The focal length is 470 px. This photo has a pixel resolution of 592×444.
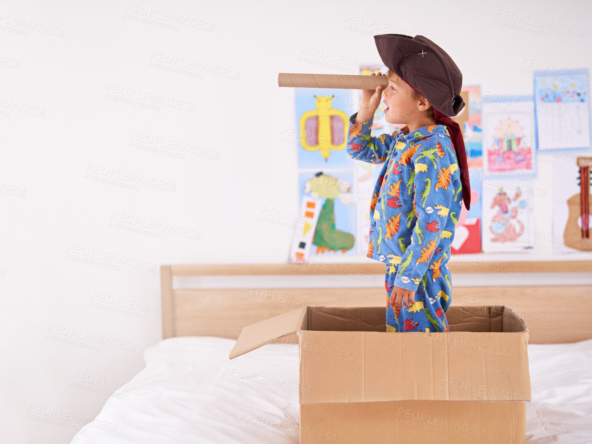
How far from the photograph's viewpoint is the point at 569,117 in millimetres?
1959

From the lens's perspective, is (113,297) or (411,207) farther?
(113,297)

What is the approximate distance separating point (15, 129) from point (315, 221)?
1319 mm

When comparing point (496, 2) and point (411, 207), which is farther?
point (496, 2)

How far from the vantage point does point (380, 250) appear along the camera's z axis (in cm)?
117

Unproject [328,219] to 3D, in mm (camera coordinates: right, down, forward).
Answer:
(138, -11, 2026)

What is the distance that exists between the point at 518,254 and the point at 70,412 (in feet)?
6.66

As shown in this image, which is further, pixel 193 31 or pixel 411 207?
pixel 193 31

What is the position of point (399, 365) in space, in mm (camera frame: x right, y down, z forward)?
(205, 286, 936)

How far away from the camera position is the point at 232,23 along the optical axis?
200 cm

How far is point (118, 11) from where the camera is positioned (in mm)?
2015

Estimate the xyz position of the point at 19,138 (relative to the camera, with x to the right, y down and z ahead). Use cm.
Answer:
(-117, -35, 204)

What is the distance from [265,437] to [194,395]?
0.30 meters

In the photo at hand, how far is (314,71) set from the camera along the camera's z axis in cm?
200

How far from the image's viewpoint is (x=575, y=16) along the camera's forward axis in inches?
76.7

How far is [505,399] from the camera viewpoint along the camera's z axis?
0.91 metres

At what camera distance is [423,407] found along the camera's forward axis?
0.96 metres

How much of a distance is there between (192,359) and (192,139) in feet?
2.97

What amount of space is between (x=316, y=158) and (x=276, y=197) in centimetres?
24

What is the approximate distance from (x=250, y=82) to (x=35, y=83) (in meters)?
0.90

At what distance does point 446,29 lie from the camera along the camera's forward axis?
1.97 meters
